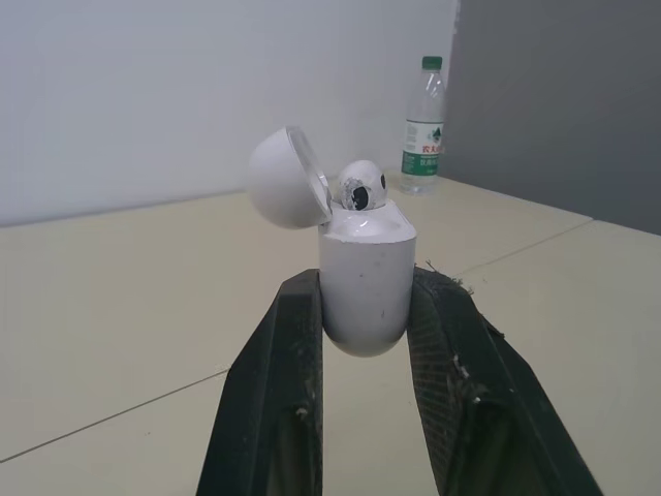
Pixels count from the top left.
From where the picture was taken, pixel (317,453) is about 6.1 cm away.
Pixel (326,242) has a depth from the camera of 8.2 cm.
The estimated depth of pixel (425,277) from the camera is 8.5 cm.
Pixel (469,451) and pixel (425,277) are 3.4 cm apart.
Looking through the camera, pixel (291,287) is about 8.4 cm away.
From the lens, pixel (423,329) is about 7.8 cm away.
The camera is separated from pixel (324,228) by 8.3 cm.
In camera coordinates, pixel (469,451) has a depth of 6.2 cm.
